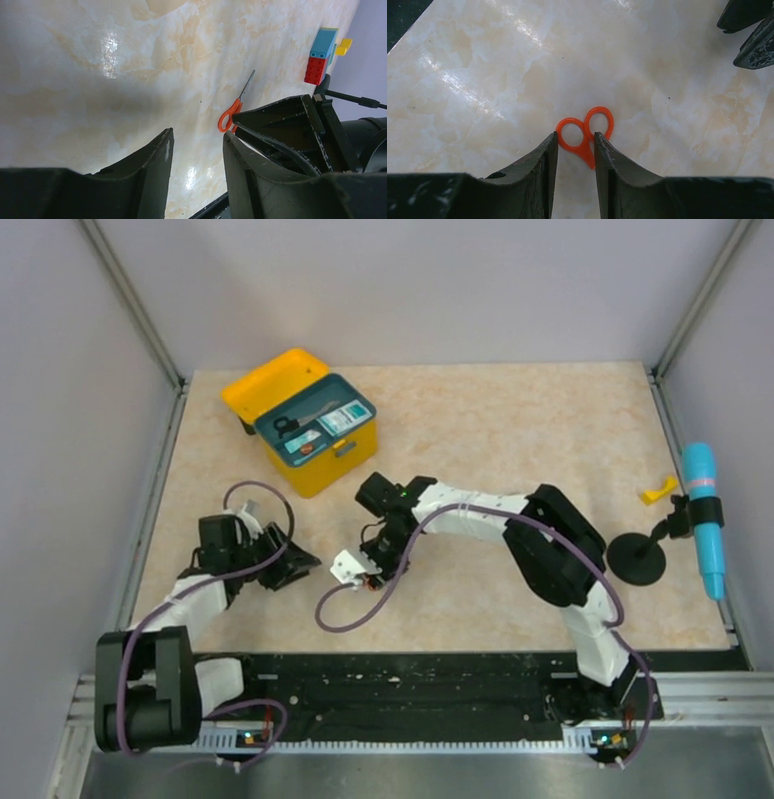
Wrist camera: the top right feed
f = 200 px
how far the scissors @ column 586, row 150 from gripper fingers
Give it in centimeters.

1.6 cm.

